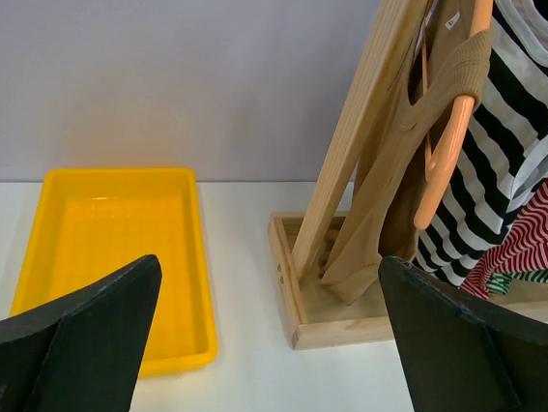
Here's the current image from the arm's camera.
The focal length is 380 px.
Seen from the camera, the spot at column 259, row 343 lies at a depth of 546mm.
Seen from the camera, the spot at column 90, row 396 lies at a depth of 91mm.
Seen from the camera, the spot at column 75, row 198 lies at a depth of 673mm.
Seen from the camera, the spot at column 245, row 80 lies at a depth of 631mm.
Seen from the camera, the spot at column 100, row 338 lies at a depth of 97mm.
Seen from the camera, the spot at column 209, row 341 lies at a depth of 475mm.
